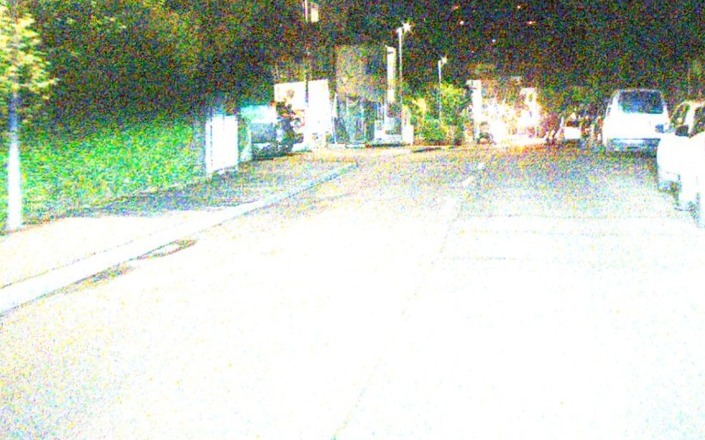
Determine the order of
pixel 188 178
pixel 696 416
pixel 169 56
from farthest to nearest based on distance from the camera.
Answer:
pixel 188 178, pixel 169 56, pixel 696 416

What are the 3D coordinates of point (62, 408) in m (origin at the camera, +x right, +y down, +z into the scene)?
(-1.46, 0.90, 7.61)

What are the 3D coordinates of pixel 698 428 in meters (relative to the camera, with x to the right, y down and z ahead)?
(1.57, 0.91, 6.50)

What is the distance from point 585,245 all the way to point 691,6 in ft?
103

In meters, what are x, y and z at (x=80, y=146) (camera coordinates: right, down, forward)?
(-3.63, -0.97, 19.80)

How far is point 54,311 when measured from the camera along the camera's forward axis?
1157 cm

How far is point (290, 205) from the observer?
21.6 meters

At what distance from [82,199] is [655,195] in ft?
27.1

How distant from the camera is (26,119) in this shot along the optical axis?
701 inches

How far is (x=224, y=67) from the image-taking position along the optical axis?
3349 cm

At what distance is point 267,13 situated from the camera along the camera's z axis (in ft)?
108

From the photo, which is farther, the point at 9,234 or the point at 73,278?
the point at 9,234

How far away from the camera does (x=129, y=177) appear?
22.4 metres

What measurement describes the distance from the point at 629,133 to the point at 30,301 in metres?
27.6

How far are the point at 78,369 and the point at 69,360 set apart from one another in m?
0.35

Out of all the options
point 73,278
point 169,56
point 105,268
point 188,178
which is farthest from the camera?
point 188,178

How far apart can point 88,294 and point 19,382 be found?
13.8 ft

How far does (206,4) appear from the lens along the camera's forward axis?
27935 millimetres

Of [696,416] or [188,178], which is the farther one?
[188,178]

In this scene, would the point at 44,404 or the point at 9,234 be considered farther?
the point at 9,234

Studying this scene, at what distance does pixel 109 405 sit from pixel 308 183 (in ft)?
64.5

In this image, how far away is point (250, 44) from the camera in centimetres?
3468

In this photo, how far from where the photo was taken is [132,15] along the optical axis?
19.7 metres
